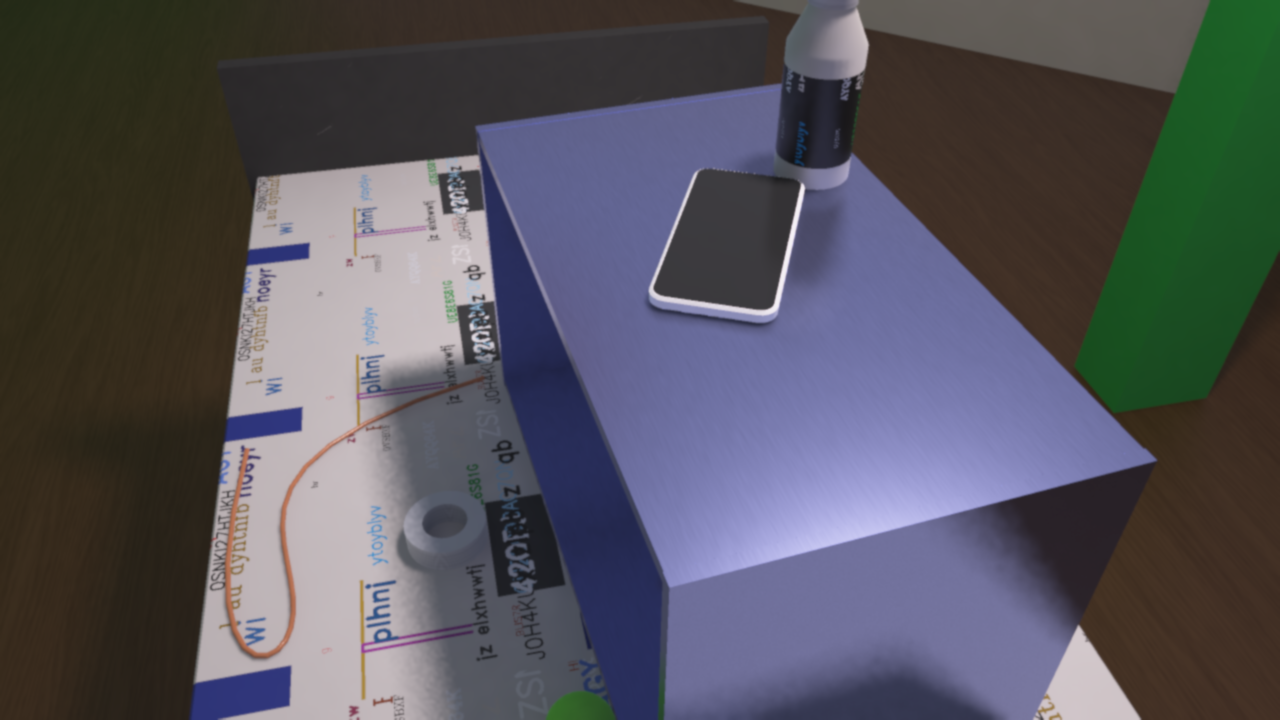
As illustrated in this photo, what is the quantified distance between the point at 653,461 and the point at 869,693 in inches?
7.00

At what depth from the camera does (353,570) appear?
2.331ft

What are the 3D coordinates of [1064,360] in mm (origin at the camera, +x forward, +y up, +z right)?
(2028, -1, 851)

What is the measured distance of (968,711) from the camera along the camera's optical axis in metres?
0.573

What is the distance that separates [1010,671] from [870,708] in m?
0.087

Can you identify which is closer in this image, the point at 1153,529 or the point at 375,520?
the point at 375,520

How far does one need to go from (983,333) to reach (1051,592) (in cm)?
13.7

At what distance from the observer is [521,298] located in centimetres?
80.9

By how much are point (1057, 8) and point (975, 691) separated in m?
2.922

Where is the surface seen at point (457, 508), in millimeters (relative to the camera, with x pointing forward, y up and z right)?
(734, -108, -132)

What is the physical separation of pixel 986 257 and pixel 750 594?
2.045m

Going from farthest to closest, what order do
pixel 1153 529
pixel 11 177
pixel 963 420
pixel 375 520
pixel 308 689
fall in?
pixel 11 177 > pixel 1153 529 > pixel 375 520 > pixel 308 689 > pixel 963 420

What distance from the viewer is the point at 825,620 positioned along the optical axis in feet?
1.518

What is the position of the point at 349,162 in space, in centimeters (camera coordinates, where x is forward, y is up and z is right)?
(113.7, 22.2, -32.7)

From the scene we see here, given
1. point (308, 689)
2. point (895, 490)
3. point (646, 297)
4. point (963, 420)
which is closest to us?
point (895, 490)

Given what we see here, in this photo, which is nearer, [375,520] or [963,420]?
[963,420]

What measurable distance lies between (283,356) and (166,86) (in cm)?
246.2

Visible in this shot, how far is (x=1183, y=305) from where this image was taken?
175.5 centimetres

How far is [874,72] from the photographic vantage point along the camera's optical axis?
3.061m

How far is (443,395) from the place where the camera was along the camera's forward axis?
2.792ft

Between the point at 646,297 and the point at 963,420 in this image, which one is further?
the point at 646,297

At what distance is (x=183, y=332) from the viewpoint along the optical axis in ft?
6.819

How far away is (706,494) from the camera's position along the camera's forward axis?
449mm
